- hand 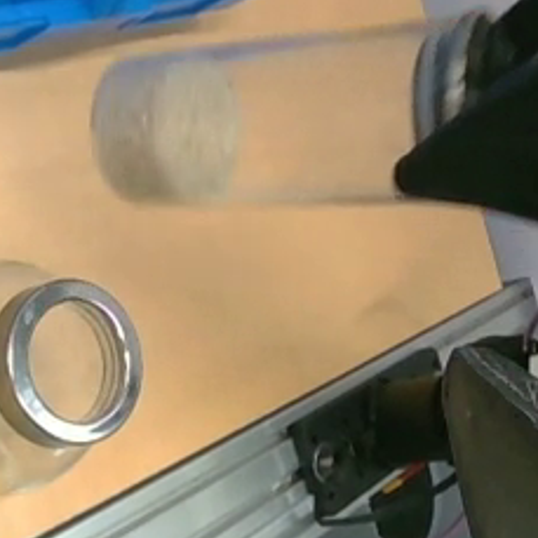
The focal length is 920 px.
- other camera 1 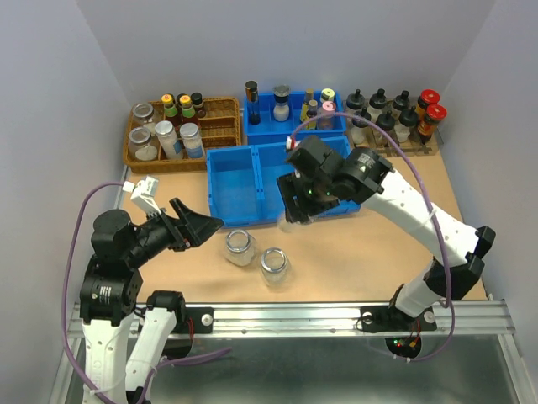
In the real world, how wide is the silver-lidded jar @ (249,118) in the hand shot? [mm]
62 millimetres
